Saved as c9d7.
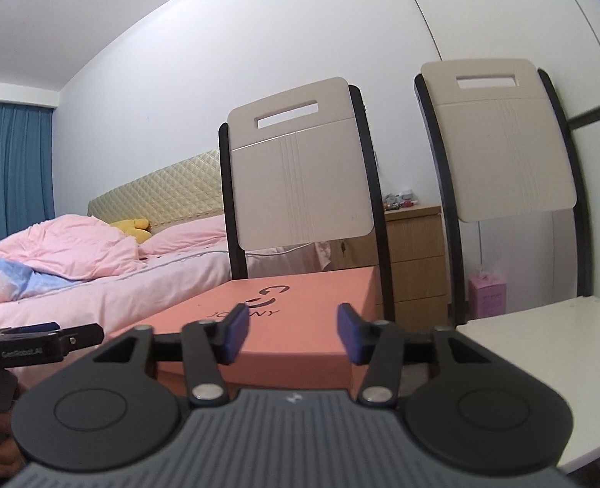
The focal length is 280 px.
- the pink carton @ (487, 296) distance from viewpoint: 3ft
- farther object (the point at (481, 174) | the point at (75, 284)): the point at (75, 284)
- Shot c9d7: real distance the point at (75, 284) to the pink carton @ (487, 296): 5ft
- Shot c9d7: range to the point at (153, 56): 5ft
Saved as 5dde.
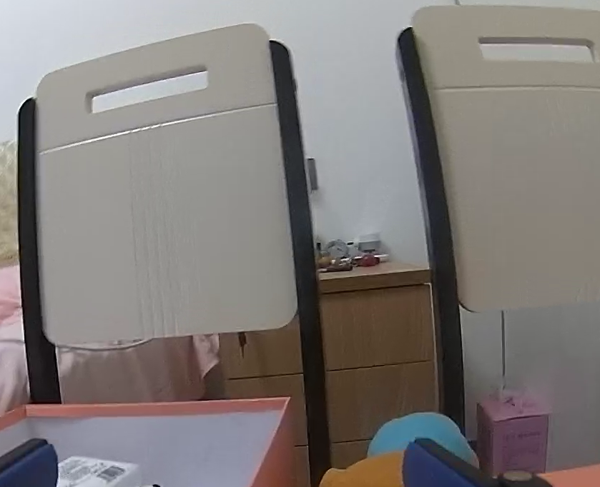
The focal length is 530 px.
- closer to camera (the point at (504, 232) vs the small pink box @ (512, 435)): the point at (504, 232)
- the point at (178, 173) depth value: 2ft
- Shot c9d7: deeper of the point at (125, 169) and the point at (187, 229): the point at (125, 169)
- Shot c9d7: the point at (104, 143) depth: 6ft
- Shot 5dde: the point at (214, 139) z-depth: 2ft
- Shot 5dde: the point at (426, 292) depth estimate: 3ft
